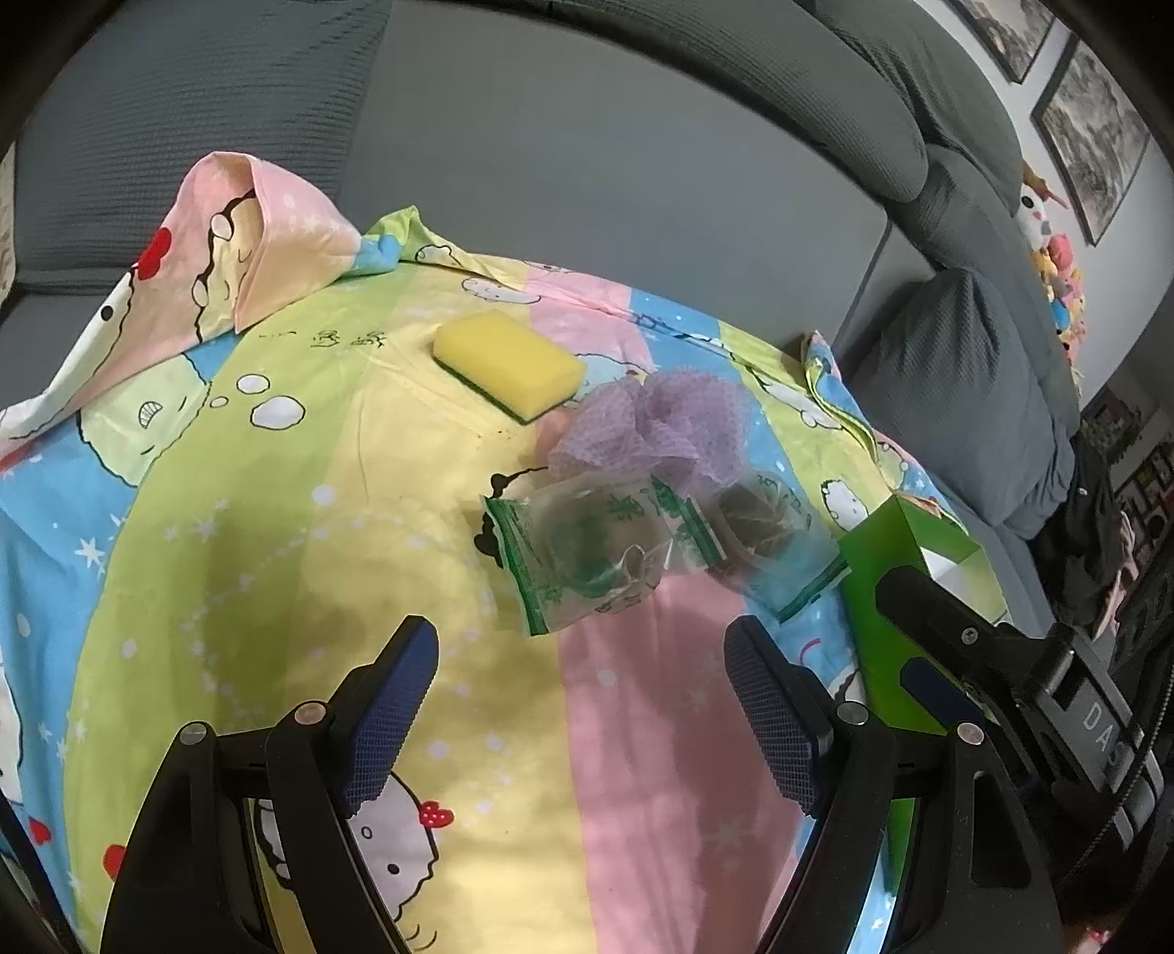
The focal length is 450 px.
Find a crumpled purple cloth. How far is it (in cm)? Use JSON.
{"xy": [661, 426], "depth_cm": 22.1}
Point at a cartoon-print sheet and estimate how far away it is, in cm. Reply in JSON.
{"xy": [309, 529], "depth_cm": 18.7}
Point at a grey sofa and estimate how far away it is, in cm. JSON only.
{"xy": [624, 147], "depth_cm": 39.3}
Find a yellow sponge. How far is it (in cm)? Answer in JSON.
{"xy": [507, 364], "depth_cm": 28.1}
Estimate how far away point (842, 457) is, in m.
0.441
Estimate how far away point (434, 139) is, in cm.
35.2
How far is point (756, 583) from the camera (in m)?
0.246
